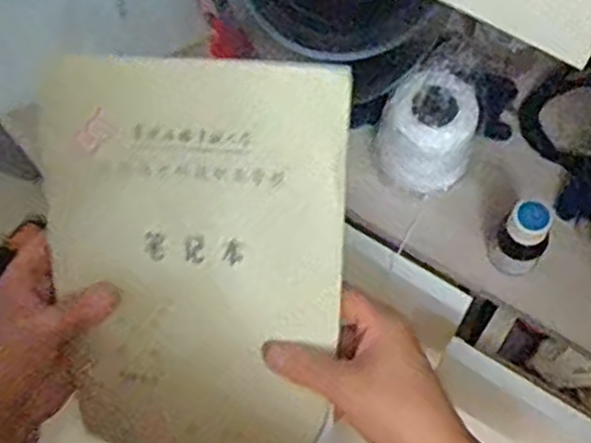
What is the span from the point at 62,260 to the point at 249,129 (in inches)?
5.84

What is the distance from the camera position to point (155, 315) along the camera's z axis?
470 millimetres

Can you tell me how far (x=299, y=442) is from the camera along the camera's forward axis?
46.3 centimetres

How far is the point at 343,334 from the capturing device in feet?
1.48

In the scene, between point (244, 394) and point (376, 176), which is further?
point (376, 176)

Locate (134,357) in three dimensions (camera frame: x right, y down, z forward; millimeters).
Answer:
(-100, 85, 479)

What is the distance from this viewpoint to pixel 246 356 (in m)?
0.46

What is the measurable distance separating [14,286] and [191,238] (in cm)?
12.1

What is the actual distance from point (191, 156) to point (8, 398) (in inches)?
7.66

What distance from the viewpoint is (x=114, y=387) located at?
0.49m

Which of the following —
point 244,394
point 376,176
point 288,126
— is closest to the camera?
point 288,126

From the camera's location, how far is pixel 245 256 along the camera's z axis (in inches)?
17.67

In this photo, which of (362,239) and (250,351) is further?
(362,239)

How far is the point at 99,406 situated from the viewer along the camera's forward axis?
49.3cm

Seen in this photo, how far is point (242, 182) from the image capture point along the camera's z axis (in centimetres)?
44.0

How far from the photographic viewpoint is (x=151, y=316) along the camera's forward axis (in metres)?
0.47

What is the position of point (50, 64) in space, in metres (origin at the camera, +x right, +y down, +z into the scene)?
(-0.221, -0.143, 0.702)

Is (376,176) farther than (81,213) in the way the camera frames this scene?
Yes

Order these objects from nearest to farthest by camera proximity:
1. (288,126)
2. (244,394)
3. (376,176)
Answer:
(288,126), (244,394), (376,176)

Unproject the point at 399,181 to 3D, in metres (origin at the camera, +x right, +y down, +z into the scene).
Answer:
(0.090, -0.035, 0.652)

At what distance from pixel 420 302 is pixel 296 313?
0.23 metres

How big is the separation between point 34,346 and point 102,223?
0.300 feet

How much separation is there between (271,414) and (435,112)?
0.858 ft
